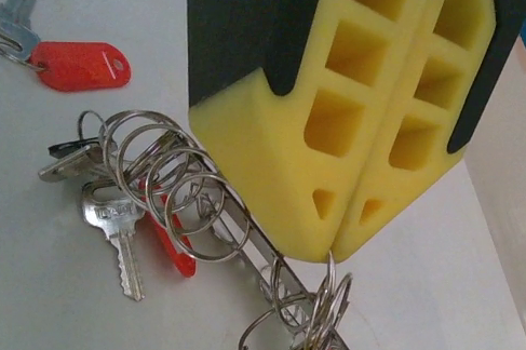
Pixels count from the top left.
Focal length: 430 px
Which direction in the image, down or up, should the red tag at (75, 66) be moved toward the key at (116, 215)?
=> down
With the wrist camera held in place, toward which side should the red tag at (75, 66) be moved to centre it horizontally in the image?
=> right
